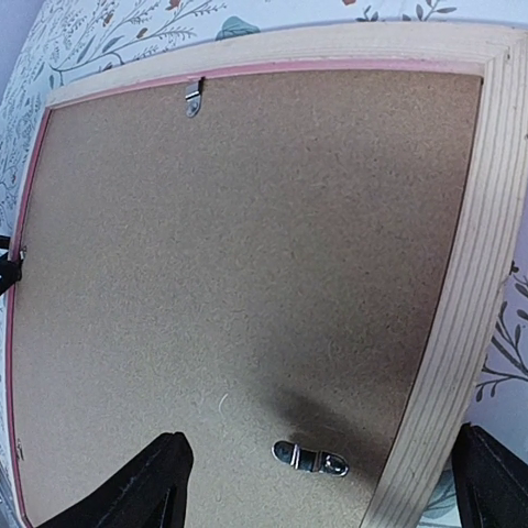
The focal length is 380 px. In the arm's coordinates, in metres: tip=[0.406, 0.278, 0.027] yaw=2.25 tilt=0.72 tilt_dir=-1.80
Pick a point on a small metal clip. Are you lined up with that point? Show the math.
Small metal clip: pixel (195, 88)
Going straight down, the gripper lands at: (342, 437)
Offset right in the image ≈ -0.063 m
Offset up in the image ≈ 0.135 m
Image right, in the arm's axes = (cos(yaw), sin(yaw)) = (cos(2.25), sin(2.25)) = (-0.628, 0.778)
Image up, in the arm's axes = (-sin(yaw), cos(yaw)) = (-0.778, -0.628)
Move = offset right × image right + offset up × image up = -0.063 × (-0.628, 0.778) + 0.135 × (-0.778, -0.628) = (-0.065, -0.134) m
New position = tip + move = (0.406, 0.278) + (-0.065, -0.134) = (0.341, 0.144) m
Distance to move = √((-0.065)² + (-0.134)²) = 0.149 m
Lined up (within 0.02 m)? 0.149 ≥ 0.02, so no
